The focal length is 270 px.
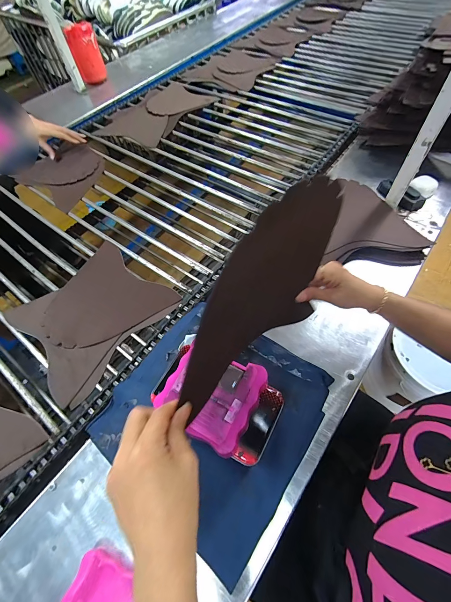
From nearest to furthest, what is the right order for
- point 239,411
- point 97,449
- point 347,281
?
point 239,411, point 347,281, point 97,449

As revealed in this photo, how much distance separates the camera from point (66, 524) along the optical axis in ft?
1.24

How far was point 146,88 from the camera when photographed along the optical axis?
110.7 cm

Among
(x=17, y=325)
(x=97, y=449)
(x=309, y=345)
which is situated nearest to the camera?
(x=97, y=449)

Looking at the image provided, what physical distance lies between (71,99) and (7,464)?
1314 mm

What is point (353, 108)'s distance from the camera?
900 millimetres

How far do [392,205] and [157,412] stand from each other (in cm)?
66.3

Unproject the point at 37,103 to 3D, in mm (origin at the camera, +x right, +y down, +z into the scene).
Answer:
(-743, -778, 1077)

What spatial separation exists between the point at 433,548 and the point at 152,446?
0.21 m

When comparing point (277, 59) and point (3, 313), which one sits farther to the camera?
point (277, 59)

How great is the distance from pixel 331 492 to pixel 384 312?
28.1cm

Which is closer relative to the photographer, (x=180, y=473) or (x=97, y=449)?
(x=180, y=473)

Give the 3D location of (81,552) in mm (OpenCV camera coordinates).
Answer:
(-188, 328, 357)

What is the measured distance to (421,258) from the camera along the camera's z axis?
0.55 metres

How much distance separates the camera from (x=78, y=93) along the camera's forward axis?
1.12m

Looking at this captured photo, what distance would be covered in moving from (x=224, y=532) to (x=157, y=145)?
3.250 ft

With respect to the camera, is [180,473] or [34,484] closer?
[180,473]

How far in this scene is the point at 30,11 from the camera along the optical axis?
1.53 m

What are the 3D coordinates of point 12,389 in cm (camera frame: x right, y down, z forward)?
(-38.9, 16.1, 49.8)

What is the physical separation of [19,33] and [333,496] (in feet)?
8.70

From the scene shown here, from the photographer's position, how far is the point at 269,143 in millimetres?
872

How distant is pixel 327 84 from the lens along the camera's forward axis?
1.01m

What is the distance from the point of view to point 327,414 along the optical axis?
0.43m
